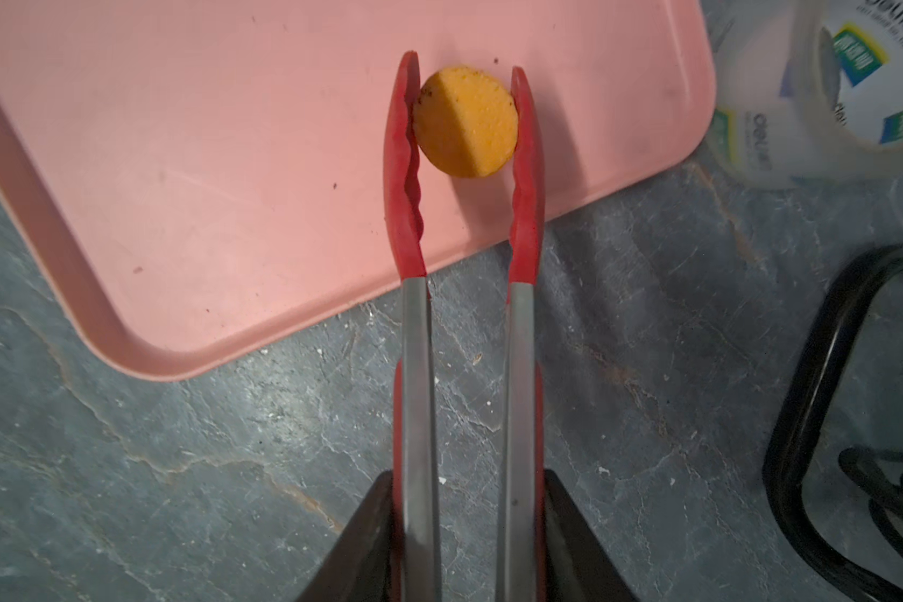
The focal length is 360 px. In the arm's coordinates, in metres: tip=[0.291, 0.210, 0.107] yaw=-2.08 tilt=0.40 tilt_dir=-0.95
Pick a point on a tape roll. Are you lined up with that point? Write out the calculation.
Tape roll: pixel (856, 81)
Where the gripper would land: (471, 500)
Gap right in the image: about 0.226 m
Gap up in the image: about 0.148 m
Image right, in the arm's axes = (cos(yaw), sin(yaw)) = (cos(-2.08), sin(-2.08)) = (-0.487, -0.873)
Image up, in the arm's axes = (-sin(yaw), cos(yaw)) = (0.873, -0.487)
Move = gap right * image right + gap up * image up = 0.226 * (-0.487, -0.873) + 0.148 * (0.873, -0.487) = (0.019, -0.269) m
Target = tip + move = (0.291, 0.210) + (0.019, -0.269) = (0.310, -0.059) m
Length of the move = sqrt(0.019^2 + (-0.269)^2) = 0.270 m
Lined up (within 0.02 m)? 0.270 >= 0.02, so no
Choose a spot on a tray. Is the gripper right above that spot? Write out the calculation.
Tray: pixel (185, 149)
Where the gripper would land: (471, 500)
Gap right in the image: about -0.111 m
Gap up in the image: about 0.102 m
Image right, in the arm's axes = (cos(yaw), sin(yaw)) = (cos(-2.08), sin(-2.08)) = (-0.487, -0.873)
Image up, in the arm's axes = (-sin(yaw), cos(yaw)) = (0.873, -0.487)
Move = gap right * image right + gap up * image up = -0.111 * (-0.487, -0.873) + 0.102 * (0.873, -0.487) = (0.143, 0.047) m
Target = tip + move = (0.291, 0.210) + (0.143, 0.047) = (0.434, 0.257) m
Length of the move = sqrt(0.143^2 + 0.047^2) = 0.151 m
Lined up (within 0.02 m)? 0.151 >= 0.02, so no
